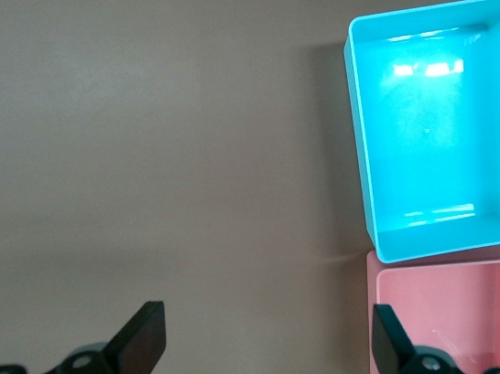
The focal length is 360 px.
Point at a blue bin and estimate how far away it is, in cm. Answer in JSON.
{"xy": [446, 81], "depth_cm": 53.9}
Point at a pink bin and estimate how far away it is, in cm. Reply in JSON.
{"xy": [472, 305], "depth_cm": 59.1}
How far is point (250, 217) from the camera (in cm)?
56.1
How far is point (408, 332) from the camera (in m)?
0.59
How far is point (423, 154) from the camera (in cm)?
55.5
